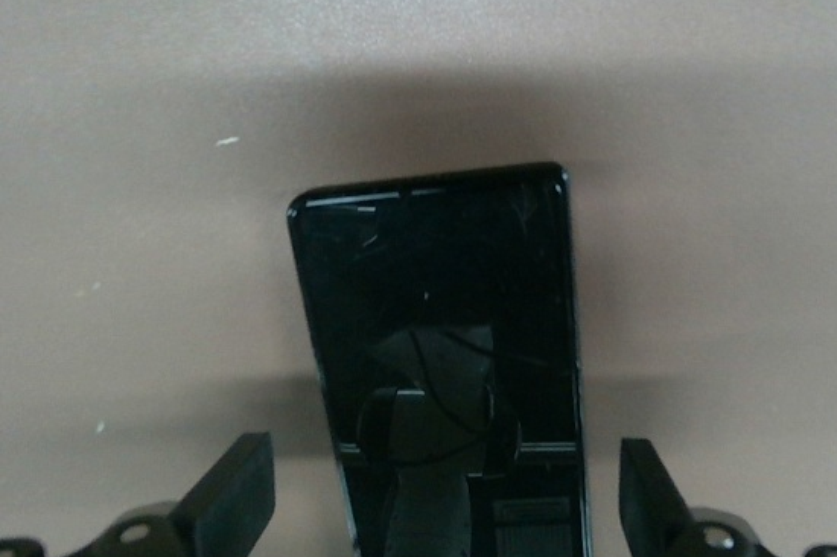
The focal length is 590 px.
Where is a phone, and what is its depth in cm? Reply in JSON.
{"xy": [437, 283], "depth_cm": 15.0}
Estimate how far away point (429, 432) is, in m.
0.160
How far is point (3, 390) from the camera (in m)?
0.163
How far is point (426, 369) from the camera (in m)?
0.156
